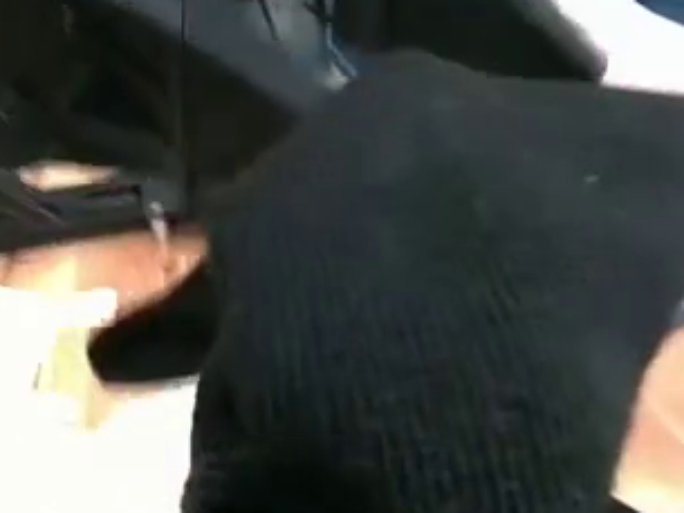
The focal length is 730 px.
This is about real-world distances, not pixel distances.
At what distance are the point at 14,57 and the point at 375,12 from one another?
72mm

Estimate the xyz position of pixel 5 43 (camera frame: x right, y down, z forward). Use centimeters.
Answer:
(-5.4, -3.4, 11.4)

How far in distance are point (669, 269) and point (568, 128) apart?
0.021 m

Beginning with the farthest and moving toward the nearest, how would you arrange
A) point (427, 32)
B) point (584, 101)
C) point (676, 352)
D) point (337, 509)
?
point (676, 352)
point (427, 32)
point (584, 101)
point (337, 509)

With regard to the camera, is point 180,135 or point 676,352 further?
point 676,352

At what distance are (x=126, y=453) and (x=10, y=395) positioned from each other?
0.099 metres

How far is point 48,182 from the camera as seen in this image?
2.068 ft

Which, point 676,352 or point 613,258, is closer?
point 613,258

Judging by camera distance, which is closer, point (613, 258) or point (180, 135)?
point (613, 258)

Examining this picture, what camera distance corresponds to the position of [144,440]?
0.327m

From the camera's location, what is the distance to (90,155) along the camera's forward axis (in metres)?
0.131

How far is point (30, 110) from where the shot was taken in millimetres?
124

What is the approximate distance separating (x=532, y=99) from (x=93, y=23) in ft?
0.222

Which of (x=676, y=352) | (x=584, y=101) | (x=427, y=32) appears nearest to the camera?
(x=584, y=101)

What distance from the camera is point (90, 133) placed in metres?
0.127

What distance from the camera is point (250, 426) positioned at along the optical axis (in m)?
0.067

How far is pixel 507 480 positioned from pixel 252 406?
2.4cm

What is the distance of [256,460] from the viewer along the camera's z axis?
0.065m

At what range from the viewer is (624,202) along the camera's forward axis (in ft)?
0.280

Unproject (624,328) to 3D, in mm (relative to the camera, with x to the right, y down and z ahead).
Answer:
(29, 7, 75)

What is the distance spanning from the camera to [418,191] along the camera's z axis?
82 millimetres

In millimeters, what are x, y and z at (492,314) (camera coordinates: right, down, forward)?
(14, 6, 70)

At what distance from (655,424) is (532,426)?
331 millimetres
